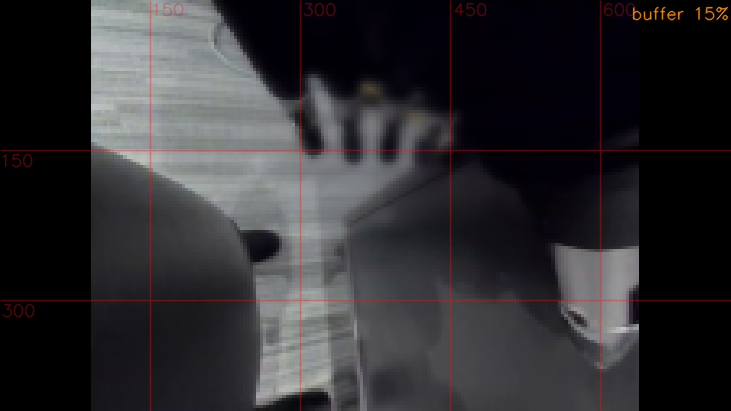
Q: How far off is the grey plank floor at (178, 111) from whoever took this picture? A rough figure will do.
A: 525 mm
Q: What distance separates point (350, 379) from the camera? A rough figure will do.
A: 548 mm
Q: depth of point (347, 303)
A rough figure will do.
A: 575 mm
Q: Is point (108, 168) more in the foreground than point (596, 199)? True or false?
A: false
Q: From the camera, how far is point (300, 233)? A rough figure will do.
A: 568 mm
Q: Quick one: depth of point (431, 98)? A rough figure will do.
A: 67 mm
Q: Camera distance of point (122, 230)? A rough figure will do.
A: 116 mm
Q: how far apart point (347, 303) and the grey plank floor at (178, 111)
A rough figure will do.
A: 529 mm
